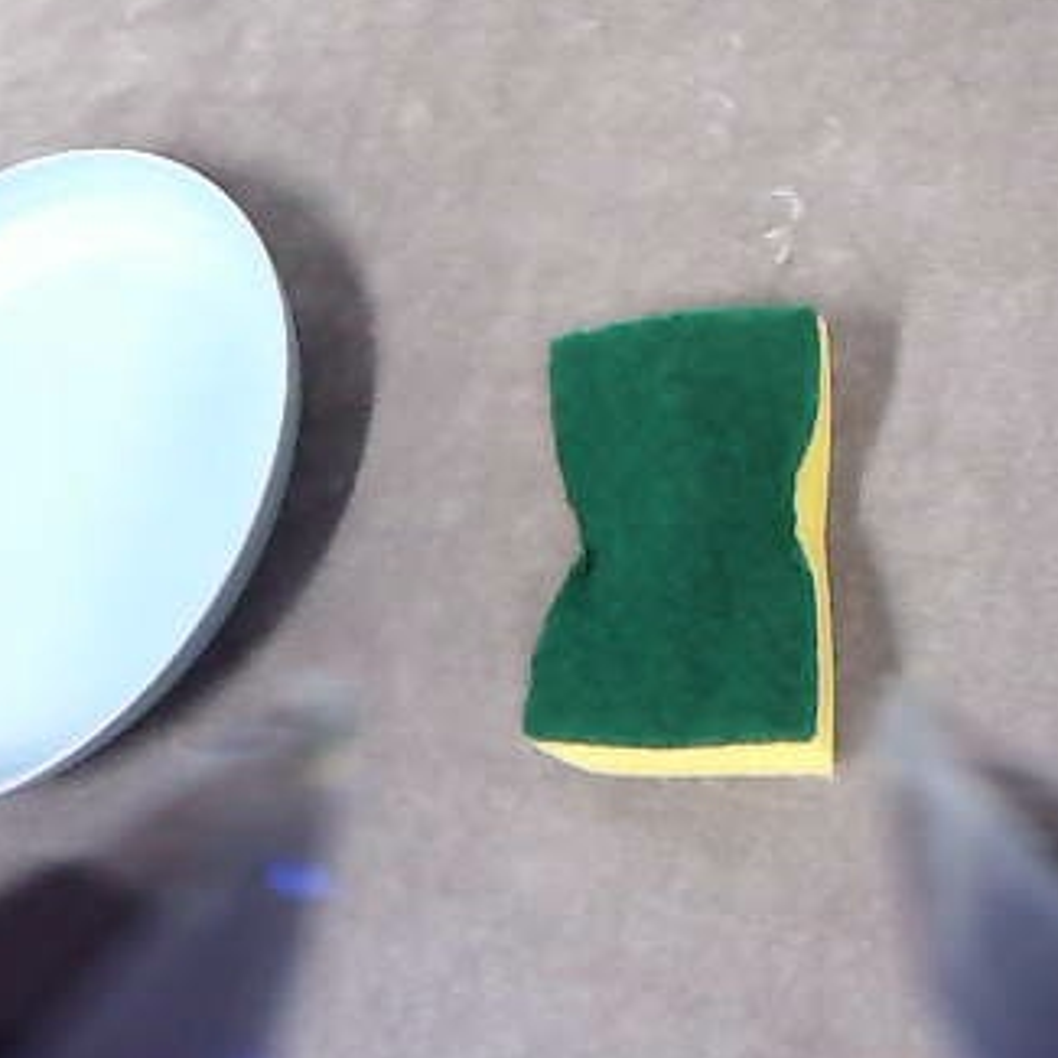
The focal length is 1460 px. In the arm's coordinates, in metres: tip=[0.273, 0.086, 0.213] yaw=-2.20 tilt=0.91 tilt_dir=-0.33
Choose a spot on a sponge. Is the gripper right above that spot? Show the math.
Sponge: pixel (688, 649)
Where the gripper would land: (972, 1044)
Gap right in the picture ≈ -0.046 m
Gap up in the picture ≈ 0.074 m
Picture right, in the arm's axes = (cos(yaw), sin(yaw)) = (cos(-2.20), sin(-2.20)) = (-0.589, -0.808)
Picture up, in the arm's axes = (-sin(yaw), cos(yaw)) = (0.808, -0.589)
Move = gap right * picture right + gap up * picture up = -0.046 * (-0.589, -0.808) + 0.074 * (0.808, -0.589) = (0.087, -0.006) m
Goal = tip + move = (0.273, 0.086) + (0.087, -0.006) = (0.360, 0.080) m
Distance to move = sqrt(0.087^2 + (-0.006)^2) = 0.087 m
Lined up (within 0.02 m)? 0.087 >= 0.02, so no
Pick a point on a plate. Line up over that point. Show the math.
Plate: pixel (14, 476)
Where the gripper would land: (972, 1044)
Gap right in the picture ≈ -0.264 m
Gap up in the picture ≈ 0.164 m
Picture right, in the arm's axes = (cos(yaw), sin(yaw)) = (cos(-2.20), sin(-2.20)) = (-0.589, -0.808)
Picture up, in the arm's axes = (-sin(yaw), cos(yaw)) = (0.808, -0.589)
Move = gap right * picture right + gap up * picture up = -0.264 * (-0.589, -0.808) + 0.164 * (0.808, -0.589) = (0.288, 0.117) m
Goal = tip + move = (0.273, 0.086) + (0.288, 0.117) = (0.561, 0.203) m
Distance to move = sqrt(0.288^2 + 0.117^2) = 0.311 m
Lined up before moving (within 0.02 m)? 0.311 >= 0.02, so no
